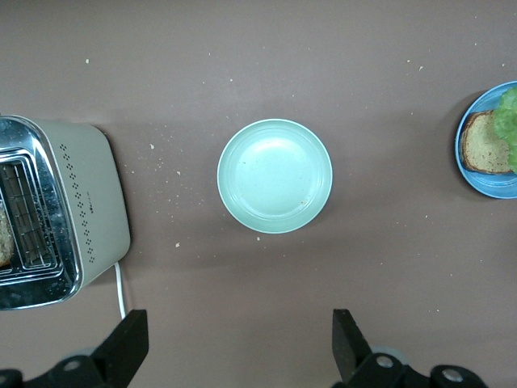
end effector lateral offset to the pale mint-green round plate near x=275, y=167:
3.6 cm right
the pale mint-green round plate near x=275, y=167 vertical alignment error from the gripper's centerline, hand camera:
8.0 cm up
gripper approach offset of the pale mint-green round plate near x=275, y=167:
40.0 cm
